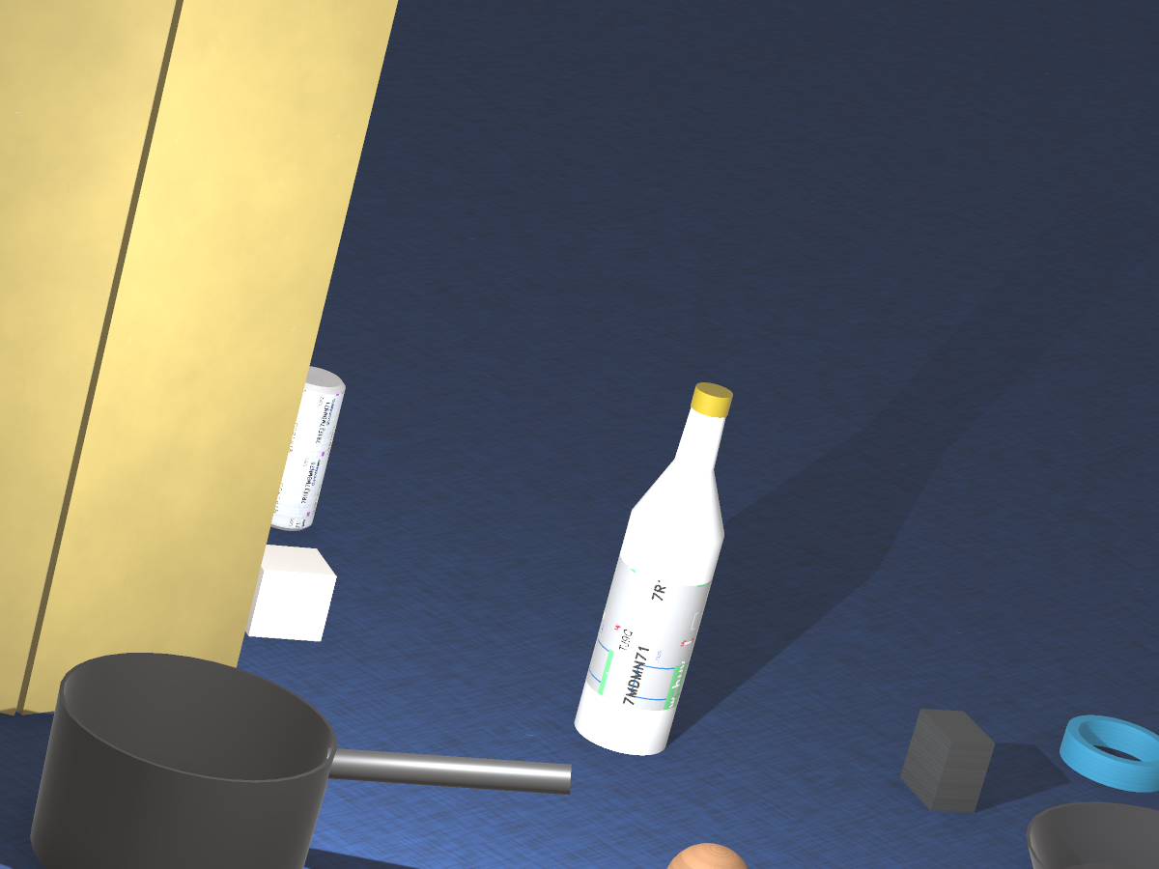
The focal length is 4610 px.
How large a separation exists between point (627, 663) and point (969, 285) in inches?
60.93

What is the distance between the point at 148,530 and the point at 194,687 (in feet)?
0.547

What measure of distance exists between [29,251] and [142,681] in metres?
0.320

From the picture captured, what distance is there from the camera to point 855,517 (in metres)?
4.305

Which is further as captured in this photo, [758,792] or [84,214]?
[758,792]

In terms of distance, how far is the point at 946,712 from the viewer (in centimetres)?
373.9

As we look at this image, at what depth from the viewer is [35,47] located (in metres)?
3.265

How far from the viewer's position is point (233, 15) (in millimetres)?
3300

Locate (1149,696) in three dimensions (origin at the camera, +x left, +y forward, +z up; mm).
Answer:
(-503, 4062, -231)

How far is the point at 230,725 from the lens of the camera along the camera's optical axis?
3349mm

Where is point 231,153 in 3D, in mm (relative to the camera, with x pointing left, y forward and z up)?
(253, 3354, 205)

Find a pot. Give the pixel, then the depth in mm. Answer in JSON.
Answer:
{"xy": [212, 738], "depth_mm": 3355}

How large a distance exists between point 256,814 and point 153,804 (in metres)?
0.072

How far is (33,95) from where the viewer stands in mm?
3277

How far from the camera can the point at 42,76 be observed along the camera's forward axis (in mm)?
3272

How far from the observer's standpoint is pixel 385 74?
5300 millimetres

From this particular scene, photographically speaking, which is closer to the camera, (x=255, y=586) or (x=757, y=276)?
(x=255, y=586)

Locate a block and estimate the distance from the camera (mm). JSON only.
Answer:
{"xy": [946, 761], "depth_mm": 3691}

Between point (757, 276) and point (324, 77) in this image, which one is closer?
point (324, 77)
